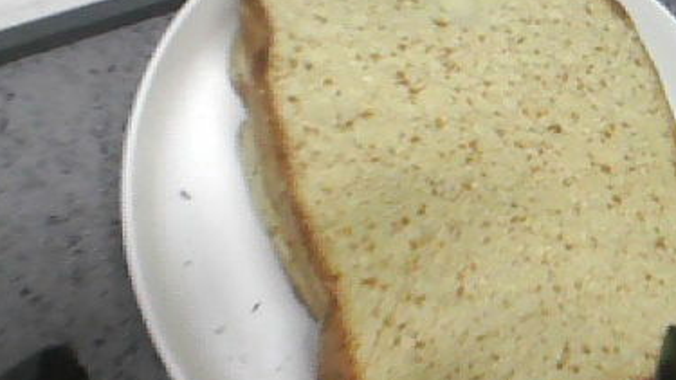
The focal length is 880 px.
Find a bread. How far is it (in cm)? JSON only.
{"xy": [494, 235], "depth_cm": 20.8}
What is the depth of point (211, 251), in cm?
22.1
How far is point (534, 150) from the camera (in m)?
0.22
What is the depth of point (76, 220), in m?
0.22
